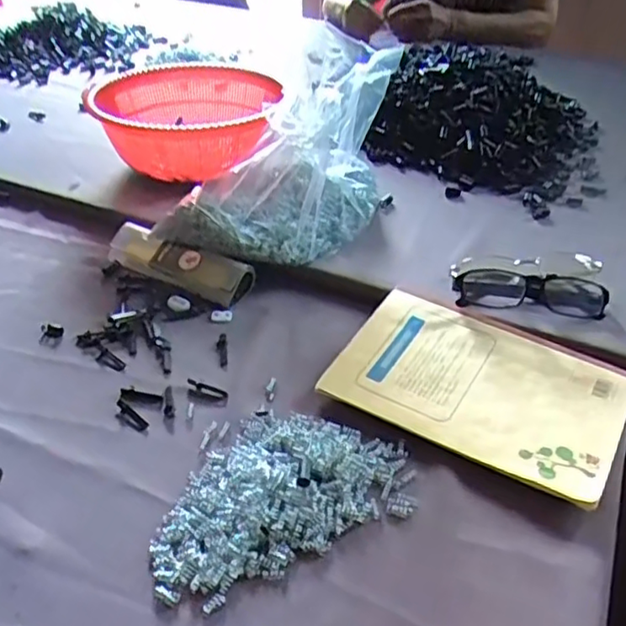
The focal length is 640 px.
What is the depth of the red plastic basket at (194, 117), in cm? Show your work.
Edge pixels: (81, 97), (282, 97)
Physical size ~ 24.3 cm
Apparent size = 282 - 81 = 201 px
Depth = focal length * physical size / apparent size = 640 * 24.3 / 201 = 77.4 cm
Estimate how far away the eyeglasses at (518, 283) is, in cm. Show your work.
Edge pixels: (452, 283), (609, 292)
Physical size ~ 14.0 cm
Apparent size = sqrt((609 - 452)**2 + (292 - 283)**2) = 157 px
Depth = focal length * physical size / apparent size = 640 * 14.0 / 157 = 57.1 cm
